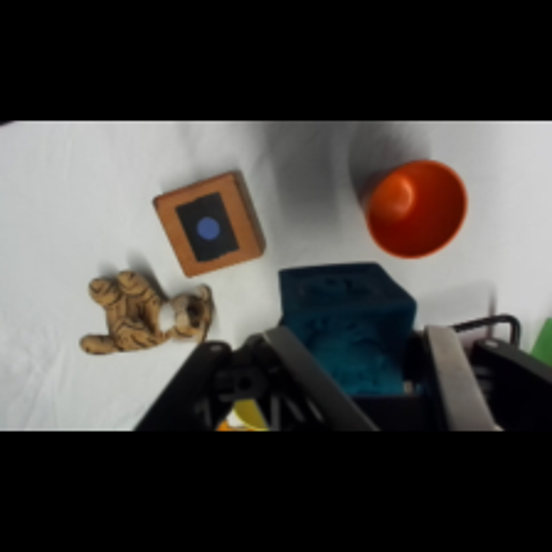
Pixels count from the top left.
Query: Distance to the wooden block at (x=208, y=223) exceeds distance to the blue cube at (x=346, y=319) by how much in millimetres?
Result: 169 millimeters
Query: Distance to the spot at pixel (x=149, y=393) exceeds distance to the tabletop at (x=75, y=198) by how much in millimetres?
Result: 90 millimeters
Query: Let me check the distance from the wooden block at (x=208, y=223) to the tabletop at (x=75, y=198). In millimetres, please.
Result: 162 millimeters
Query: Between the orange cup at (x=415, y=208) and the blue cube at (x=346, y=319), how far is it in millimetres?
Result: 226 millimeters
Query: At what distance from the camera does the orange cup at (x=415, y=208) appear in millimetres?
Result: 298 millimeters
